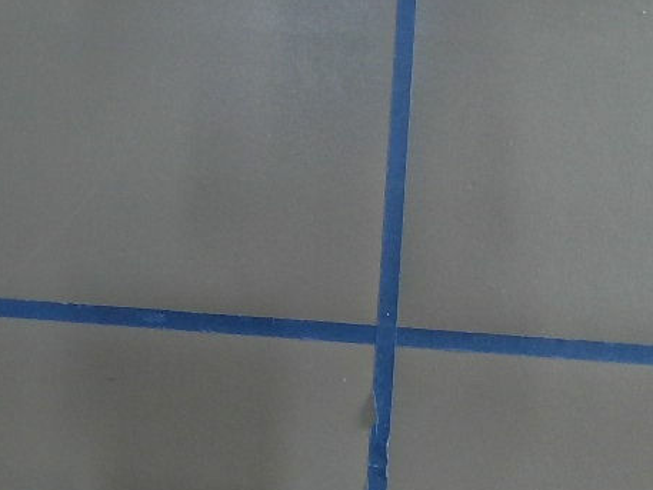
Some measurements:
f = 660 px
I'd like the distance from the camera to pixel x=275, y=386. (Unit: inches) Digits only.
Answer: 13
Any idea how far pixel x=186, y=486 is from pixel x=640, y=77 in inches? Digits only.
Answer: 13
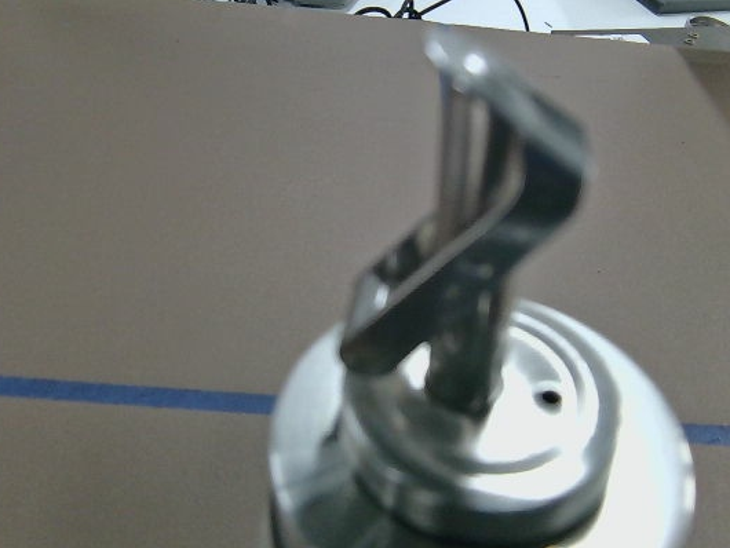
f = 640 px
I'd like the distance from the camera to pixel x=92, y=296. (Unit: inches) Digits only.
Answer: 13
Any idea how far pixel x=322, y=212 is from pixel x=200, y=53 in inches? Digits only.
Answer: 8
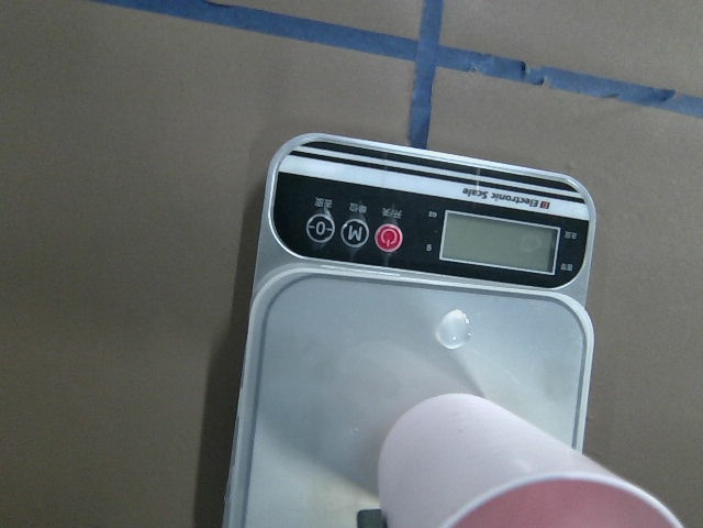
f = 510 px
I'd like the distance from the camera to pixel x=443, y=243. (Unit: inches) Digits only.
Answer: 9
Any idea how far pixel x=431, y=243 is from pixel x=415, y=105 in inches? Digits only.
Answer: 3
